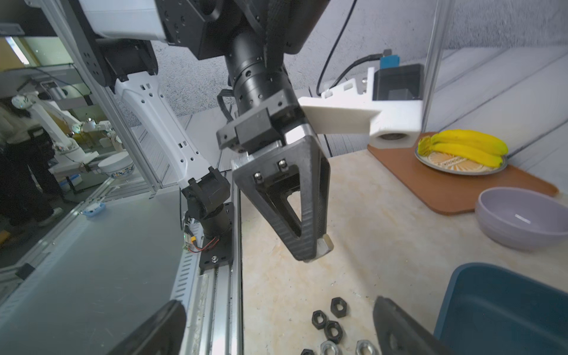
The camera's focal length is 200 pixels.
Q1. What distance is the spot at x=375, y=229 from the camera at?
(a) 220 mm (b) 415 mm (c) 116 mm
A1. (b)

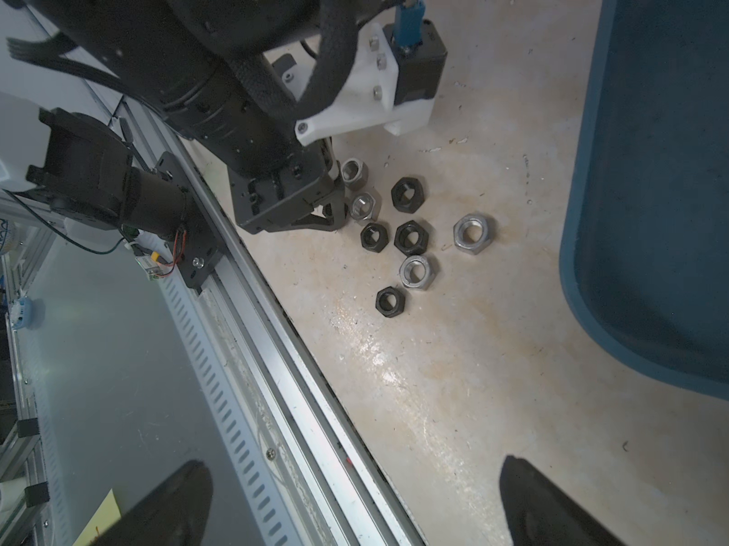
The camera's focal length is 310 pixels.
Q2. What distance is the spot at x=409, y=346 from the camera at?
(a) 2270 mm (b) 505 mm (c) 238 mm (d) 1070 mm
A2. (c)

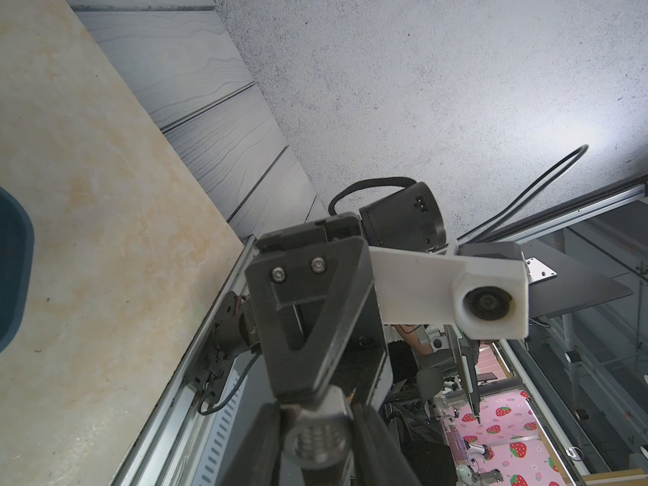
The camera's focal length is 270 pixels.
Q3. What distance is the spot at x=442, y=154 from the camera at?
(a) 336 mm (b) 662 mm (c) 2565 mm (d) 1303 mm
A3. (b)

